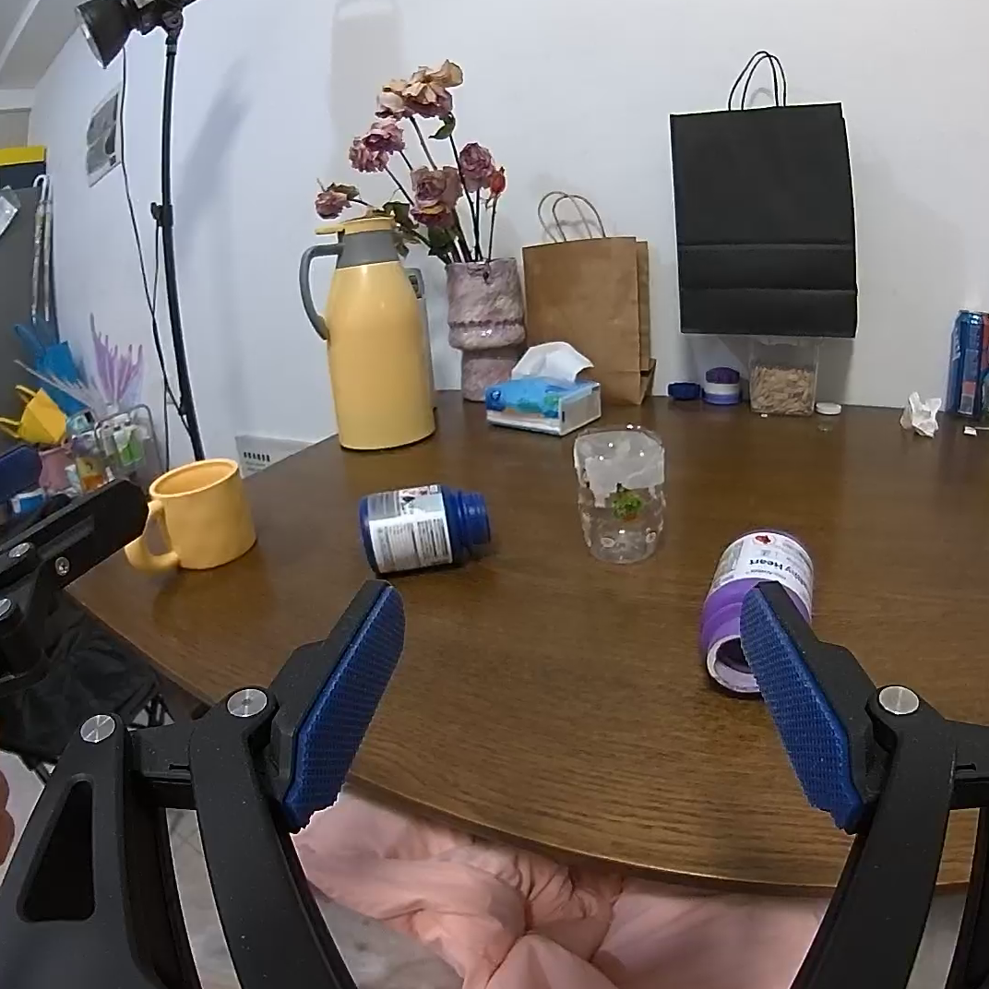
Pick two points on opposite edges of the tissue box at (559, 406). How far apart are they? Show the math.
True size ≈ 16.3 cm
Endpoints: (486, 401), (601, 410)
Apparent size = √((601 - 486)² + (410 - 401)²) = 115 px
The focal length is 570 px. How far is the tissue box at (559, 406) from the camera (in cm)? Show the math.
Depth = focal length × true size / apparent size = 570 × 16.3 / 115 = 80.8 cm
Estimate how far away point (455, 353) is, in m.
1.04
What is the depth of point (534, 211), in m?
0.93
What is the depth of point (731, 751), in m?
0.24
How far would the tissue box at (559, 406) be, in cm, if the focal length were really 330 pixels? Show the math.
Depth = focal length × true size / apparent size = 330 × 16.3 / 115 = 46.8 cm
